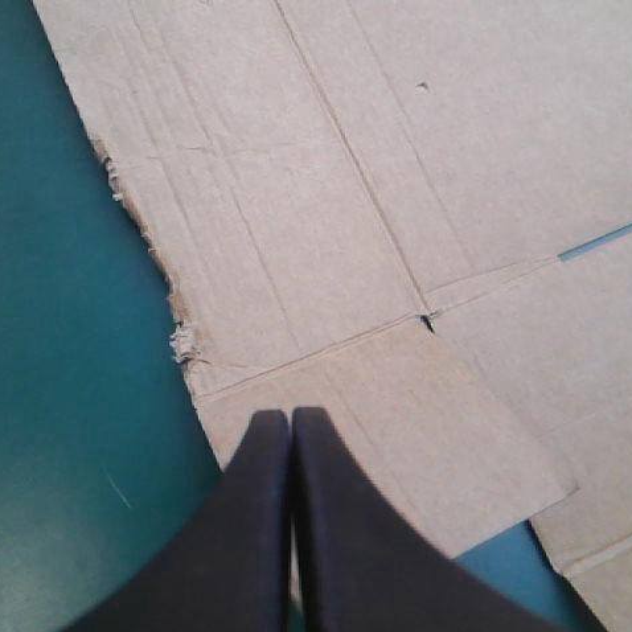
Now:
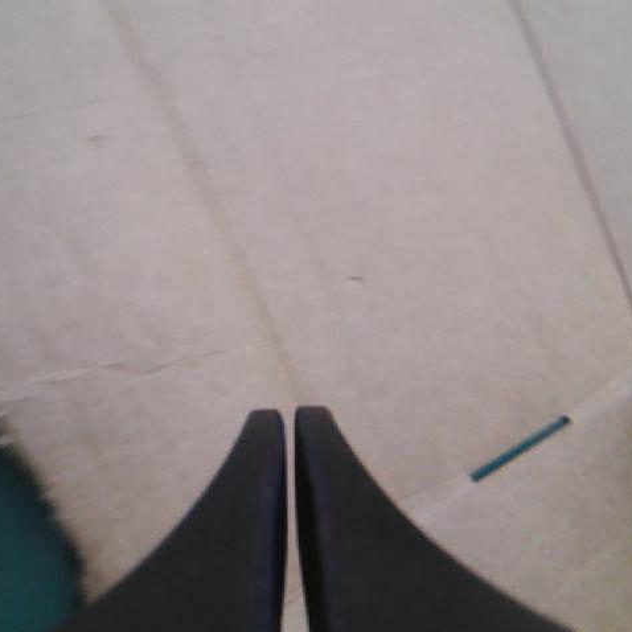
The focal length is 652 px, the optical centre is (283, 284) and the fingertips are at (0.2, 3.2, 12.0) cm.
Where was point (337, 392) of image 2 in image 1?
[403, 178]
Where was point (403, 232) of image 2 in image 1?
[470, 42]
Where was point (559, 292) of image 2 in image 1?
out of view
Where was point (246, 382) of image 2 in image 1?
[312, 167]
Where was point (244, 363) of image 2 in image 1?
[311, 153]
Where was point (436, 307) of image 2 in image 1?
[509, 103]
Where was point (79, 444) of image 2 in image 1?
[172, 201]
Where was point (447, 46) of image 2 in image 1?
out of view
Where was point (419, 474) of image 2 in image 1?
[495, 251]
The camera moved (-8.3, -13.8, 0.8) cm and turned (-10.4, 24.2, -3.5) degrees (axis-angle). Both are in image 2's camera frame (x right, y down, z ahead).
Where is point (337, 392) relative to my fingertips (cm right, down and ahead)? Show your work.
Match in image 1: (403, 178)
Lens distortion: small
Corrected for the turn = (403, 178) rotated by (10.4, -24.2, 3.5) degrees = (132, 47)
Parallax in y = 47 - 392 = -345 px
Pixels from centre = 47 - 284 = -237 px
Depth = (focal length × move down - pixels from centre × move ahead) / parallax = (652 × (-13.8) - (-237) × 0.8) / (-345) = (-8997.6 - (-189.6)) / (-345) = -8808 / (-345) = 25.5 cm
Right of the camera = (x - centre x) × depth / focal length = (337 - 283) × 25.5 / 652 = 2.1 cm
Down from the camera = (y - centre y) × depth / focal length = (392 - 284) × 25.5 / 652 = 4.2 cm
Offset = (right, down, depth) - fingertips = (2.1, 4.2, 25.5) - (0.2, 3.2, 12.0) = (1.9, 1.0, 13.5) cm
Is that point where the fingertips would close? no
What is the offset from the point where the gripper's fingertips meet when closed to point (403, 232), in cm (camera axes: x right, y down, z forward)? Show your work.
Match in image 1: (470, 42)
Lens distortion: small
Corrected for the turn = (470, 42) rotated by (10.4, -24.2, 3.5) degrees = (211, -89)
Parallax in y = -89 - 232 = -321 px
Pixels from centre = -89 - 284 = -373 px
Depth = (focal length × move down - pixels from centre × move ahead) / parallax = (652 × (-13.8) - (-373) × 0.8) / (-321) = (-8997.6 - (-298.4)) / (-321) = -8699.2 / (-321) = 27.1 cm
Right of the camera = (x - centre x) × depth / focal length = (403 - 283) × 27.1 / 652 = 5.0 cm
Down from the camera = (y - centre y) × depth / focal length = (232 - 284) × 27.1 / 652 = -2.2 cm
Offset = (right, down, depth) - fingertips = (5.0, -2.2, 27.1) - (0.2, 3.2, 12.0) = (4.8, -5.4, 15.1) cm
Is that point where the fingertips would close? no
